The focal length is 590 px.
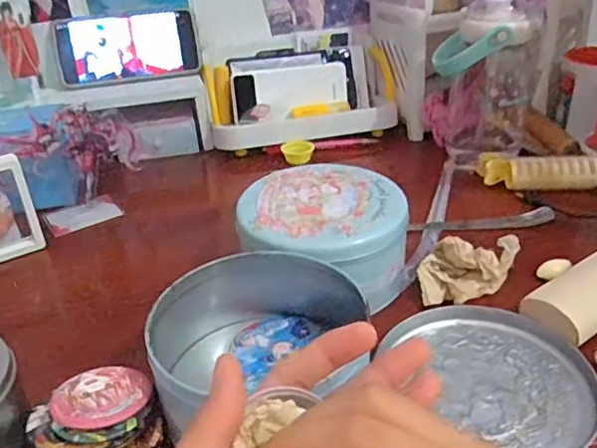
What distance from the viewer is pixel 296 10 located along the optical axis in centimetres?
75.7

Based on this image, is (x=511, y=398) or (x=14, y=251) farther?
(x=14, y=251)

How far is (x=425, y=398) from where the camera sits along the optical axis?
0.791 ft

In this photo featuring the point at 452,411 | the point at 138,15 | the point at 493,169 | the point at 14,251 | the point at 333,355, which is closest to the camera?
the point at 333,355

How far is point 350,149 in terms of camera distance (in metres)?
0.72

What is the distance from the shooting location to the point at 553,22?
2.174 feet

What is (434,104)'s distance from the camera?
0.68 m

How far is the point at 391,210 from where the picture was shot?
446 mm

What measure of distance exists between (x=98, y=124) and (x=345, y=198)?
0.865 feet

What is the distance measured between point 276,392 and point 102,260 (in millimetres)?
467

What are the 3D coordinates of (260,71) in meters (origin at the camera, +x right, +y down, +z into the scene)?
(-0.047, -0.188, 0.726)

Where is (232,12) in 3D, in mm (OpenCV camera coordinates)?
(-82, -264, 736)

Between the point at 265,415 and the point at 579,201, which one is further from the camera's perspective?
the point at 579,201

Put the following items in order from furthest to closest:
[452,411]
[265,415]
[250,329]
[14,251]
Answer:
[14,251], [250,329], [452,411], [265,415]

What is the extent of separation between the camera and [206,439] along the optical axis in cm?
19.3

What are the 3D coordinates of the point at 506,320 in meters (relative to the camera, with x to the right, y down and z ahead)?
(0.150, 0.069, 0.426)

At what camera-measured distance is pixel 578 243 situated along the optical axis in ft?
1.68

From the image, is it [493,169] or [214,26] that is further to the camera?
[214,26]

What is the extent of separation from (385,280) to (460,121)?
1.002 feet

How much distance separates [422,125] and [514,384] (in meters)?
0.40

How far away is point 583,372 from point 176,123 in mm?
505

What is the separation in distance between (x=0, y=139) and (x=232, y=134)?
25.9 centimetres

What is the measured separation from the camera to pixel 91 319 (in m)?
0.62
